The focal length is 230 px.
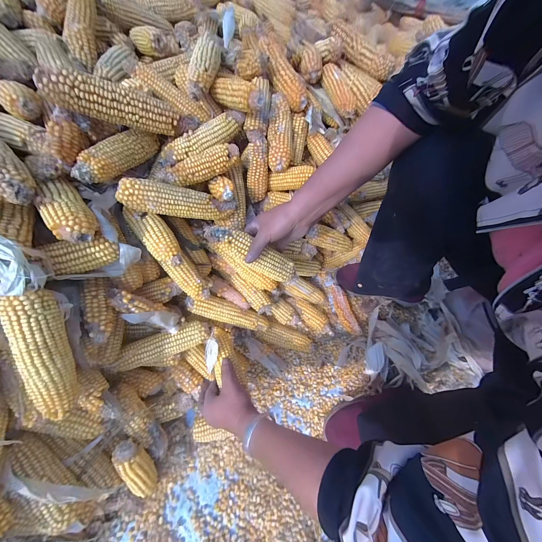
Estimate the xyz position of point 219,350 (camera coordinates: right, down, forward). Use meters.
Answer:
(-0.099, 0.153, 0.446)

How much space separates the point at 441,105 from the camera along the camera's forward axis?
258 millimetres

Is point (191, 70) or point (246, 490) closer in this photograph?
point (191, 70)

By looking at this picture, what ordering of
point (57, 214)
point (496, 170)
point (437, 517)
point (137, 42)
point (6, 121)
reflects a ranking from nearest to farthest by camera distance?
point (437, 517) → point (496, 170) → point (57, 214) → point (6, 121) → point (137, 42)

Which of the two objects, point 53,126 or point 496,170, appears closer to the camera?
point 496,170

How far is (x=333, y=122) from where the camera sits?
562mm

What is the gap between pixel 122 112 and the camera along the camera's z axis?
334 millimetres

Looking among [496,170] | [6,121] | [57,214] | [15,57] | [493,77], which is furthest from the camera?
[15,57]

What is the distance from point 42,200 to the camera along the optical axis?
29.3cm

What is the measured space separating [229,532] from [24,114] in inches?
30.76

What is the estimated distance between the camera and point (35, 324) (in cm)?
27.4

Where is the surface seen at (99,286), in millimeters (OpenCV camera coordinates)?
(-275, 24, 372)

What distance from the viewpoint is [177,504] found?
1.514ft

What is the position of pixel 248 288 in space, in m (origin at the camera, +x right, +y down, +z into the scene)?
(-0.052, 0.039, 0.527)

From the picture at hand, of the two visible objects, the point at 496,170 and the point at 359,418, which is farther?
the point at 359,418

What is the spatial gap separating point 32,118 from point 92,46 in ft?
0.68

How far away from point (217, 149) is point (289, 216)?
18.4cm

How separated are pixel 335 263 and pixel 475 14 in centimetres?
53.0

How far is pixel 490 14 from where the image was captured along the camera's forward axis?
187mm

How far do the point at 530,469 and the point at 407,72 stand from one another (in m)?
0.38

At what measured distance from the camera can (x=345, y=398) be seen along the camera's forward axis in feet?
1.83

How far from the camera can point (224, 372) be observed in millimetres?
402

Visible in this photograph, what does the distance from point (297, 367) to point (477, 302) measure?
44.5 cm
